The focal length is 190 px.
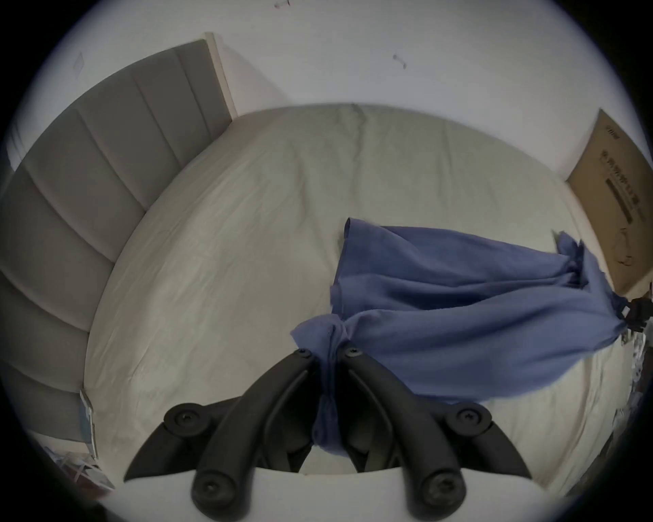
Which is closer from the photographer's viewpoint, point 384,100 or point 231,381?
point 231,381

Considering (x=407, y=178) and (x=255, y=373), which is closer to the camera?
(x=255, y=373)

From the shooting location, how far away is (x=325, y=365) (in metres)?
0.09

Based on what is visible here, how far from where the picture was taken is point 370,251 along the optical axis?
7.81 inches

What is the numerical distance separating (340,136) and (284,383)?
1.402 feet

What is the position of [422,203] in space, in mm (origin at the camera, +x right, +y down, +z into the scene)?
(137, -83, 246)

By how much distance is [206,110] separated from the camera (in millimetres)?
396

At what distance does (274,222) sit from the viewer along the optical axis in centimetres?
24.5

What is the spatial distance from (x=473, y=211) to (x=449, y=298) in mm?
168

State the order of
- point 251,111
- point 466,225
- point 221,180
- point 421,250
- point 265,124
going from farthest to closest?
point 251,111 > point 265,124 > point 221,180 > point 466,225 > point 421,250

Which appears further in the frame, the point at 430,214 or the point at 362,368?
the point at 430,214

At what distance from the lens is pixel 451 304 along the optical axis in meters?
0.17

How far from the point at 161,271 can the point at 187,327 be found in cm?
11.4

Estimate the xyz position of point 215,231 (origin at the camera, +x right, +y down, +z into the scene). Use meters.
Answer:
(-0.160, -0.044, 0.249)

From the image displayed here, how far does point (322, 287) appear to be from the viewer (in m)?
0.20

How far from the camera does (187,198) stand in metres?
0.30

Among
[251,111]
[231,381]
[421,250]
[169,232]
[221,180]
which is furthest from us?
[251,111]

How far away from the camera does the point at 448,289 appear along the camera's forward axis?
172mm

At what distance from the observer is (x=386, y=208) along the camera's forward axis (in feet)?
0.80

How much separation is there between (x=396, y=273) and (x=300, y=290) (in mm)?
100

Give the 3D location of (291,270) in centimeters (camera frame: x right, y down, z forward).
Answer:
(-3.8, 0.9, 21.0)

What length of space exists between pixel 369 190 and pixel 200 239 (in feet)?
0.84

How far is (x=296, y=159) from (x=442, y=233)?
26.9cm
